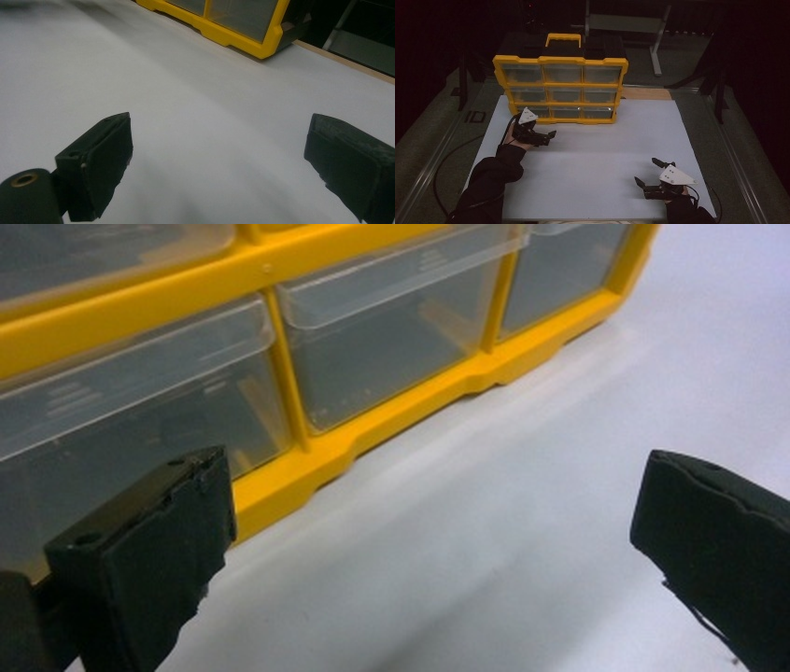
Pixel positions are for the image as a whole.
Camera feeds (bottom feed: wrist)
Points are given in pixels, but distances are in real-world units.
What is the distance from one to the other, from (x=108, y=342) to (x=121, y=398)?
0.015 m

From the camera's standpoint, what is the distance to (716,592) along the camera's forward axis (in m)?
0.071

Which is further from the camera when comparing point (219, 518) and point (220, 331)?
point (220, 331)

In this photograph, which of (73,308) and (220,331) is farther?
(220,331)

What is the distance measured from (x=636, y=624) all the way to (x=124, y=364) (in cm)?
20.7

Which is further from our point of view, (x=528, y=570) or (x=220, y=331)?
(x=528, y=570)

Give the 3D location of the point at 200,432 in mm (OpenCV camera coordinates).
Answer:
(-71, -6, 146)

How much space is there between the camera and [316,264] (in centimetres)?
12.6

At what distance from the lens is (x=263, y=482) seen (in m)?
0.177

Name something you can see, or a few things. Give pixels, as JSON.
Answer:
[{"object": "bottom-row clear drawer", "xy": [120, 428]}]

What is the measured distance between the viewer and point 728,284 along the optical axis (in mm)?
337

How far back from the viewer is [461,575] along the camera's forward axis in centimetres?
17.9

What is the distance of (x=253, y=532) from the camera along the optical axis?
0.607 ft

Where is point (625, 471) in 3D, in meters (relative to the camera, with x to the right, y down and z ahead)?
(0.123, 0.012, 0.216)

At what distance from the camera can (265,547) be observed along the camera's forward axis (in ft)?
0.604

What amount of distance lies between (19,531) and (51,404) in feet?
0.181

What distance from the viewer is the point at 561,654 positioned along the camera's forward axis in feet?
0.524

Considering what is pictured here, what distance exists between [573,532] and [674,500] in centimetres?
12.3
